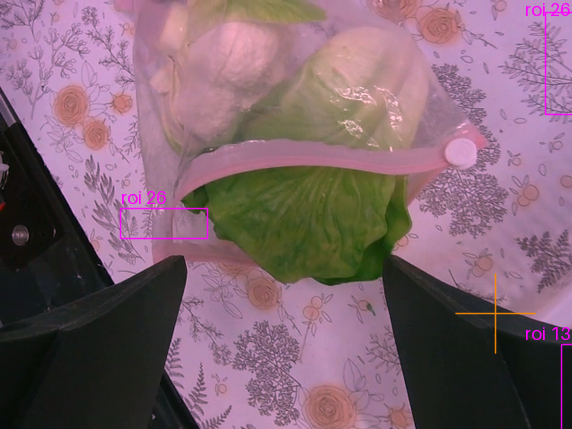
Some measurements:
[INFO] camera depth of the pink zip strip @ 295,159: 6.1 in
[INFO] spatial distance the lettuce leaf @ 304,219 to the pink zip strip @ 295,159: 1.6 in
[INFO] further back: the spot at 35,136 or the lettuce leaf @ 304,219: the spot at 35,136
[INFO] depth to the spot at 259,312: 11.4 in
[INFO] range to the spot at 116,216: 12.6 in
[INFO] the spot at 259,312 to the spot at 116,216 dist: 6.3 in
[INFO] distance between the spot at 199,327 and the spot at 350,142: 8.2 in
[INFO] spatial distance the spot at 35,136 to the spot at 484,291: 16.6 in
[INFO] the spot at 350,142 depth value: 7.2 in
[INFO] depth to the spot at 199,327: 11.9 in
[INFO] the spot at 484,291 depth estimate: 10.0 in
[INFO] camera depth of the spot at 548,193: 9.7 in
